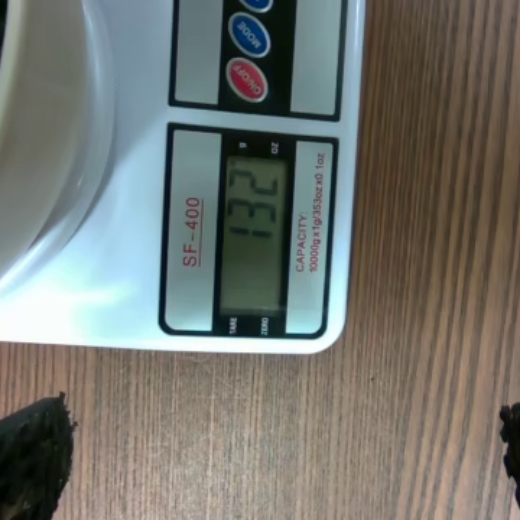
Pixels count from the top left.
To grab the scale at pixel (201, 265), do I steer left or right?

left

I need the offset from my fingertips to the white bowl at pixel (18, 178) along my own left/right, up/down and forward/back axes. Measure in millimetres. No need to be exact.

48 left, 50 up, 8 forward

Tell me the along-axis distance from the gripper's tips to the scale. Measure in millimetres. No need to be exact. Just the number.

66

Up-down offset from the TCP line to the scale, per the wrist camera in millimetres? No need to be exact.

4 up

